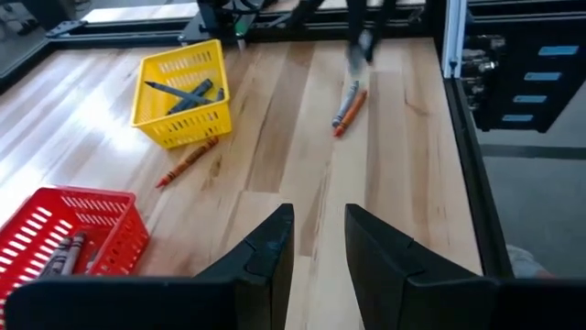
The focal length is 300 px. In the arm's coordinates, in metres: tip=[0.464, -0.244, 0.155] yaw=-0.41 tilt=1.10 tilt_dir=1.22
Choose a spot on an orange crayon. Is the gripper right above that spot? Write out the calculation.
Orange crayon: pixel (356, 109)
Spot straight below the gripper: below the image
Error right in the image ≈ 0.049 m
Error up in the image ≈ 0.245 m
Image right, in the arm's axes = (cos(yaw), sin(yaw)) = (cos(-0.41), sin(-0.41)) = (0.917, -0.399)
Image up, in the arm's axes = (-sin(yaw), cos(yaw)) = (0.399, 0.917)
Move = error right * image right + error up * image up = 0.049 * (0.917, -0.399) + 0.245 * (0.399, 0.917) = (0.143, 0.205) m
Target = tip + move = (0.464, -0.244) + (0.143, 0.205) = (0.607, -0.039) m
Length of the move = sqrt(0.143^2 + 0.205^2) = 0.250 m
Lined up (within 0.02 m)? 0.250 >= 0.02, so no
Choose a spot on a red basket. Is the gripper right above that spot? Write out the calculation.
Red basket: pixel (69, 242)
Spot straight below the gripper: below the image
Error right in the image ≈ -0.258 m
Error up in the image ≈ 0.084 m
Image right, in the arm's axes = (cos(yaw), sin(yaw)) = (cos(-0.41), sin(-0.41)) = (0.917, -0.399)
Image up, in the arm's axes = (-sin(yaw), cos(yaw)) = (0.399, 0.917)
Move = error right * image right + error up * image up = -0.258 * (0.917, -0.399) + 0.084 * (0.399, 0.917) = (-0.203, 0.180) m
Target = tip + move = (0.464, -0.244) + (-0.203, 0.180) = (0.261, -0.064) m
Length of the move = sqrt((-0.203)^2 + 0.180^2) = 0.271 m
Lined up (within 0.02 m)? 0.271 >= 0.02, so no
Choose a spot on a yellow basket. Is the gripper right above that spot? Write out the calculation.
Yellow basket: pixel (184, 92)
Spot straight below the gripper: below the image
Error right in the image ≈ -0.177 m
Error up in the image ≈ 0.287 m
Image right, in the arm's axes = (cos(yaw), sin(yaw)) = (cos(-0.41), sin(-0.41)) = (0.917, -0.399)
Image up, in the arm's axes = (-sin(yaw), cos(yaw)) = (0.399, 0.917)
Move = error right * image right + error up * image up = -0.177 * (0.917, -0.399) + 0.287 * (0.399, 0.917) = (-0.048, 0.334) m
Target = tip + move = (0.464, -0.244) + (-0.048, 0.334) = (0.416, 0.090) m
Length of the move = sqrt((-0.048)^2 + 0.334^2) = 0.337 m
Lined up (within 0.02 m)? 0.337 >= 0.02, so no
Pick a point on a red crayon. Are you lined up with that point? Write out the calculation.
Red crayon: pixel (188, 162)
Spot straight below the gripper: below the image
Error right in the image ≈ -0.156 m
Error up in the image ≈ 0.182 m
Image right, in the arm's axes = (cos(yaw), sin(yaw)) = (cos(-0.41), sin(-0.41)) = (0.917, -0.399)
Image up, in the arm's axes = (-sin(yaw), cos(yaw)) = (0.399, 0.917)
Move = error right * image right + error up * image up = -0.156 * (0.917, -0.399) + 0.182 * (0.399, 0.917) = (-0.070, 0.229) m
Target = tip + move = (0.464, -0.244) + (-0.070, 0.229) = (0.394, -0.015) m
Length of the move = sqrt((-0.070)^2 + 0.229^2) = 0.239 m
Lined up (within 0.02 m)? 0.239 >= 0.02, so no
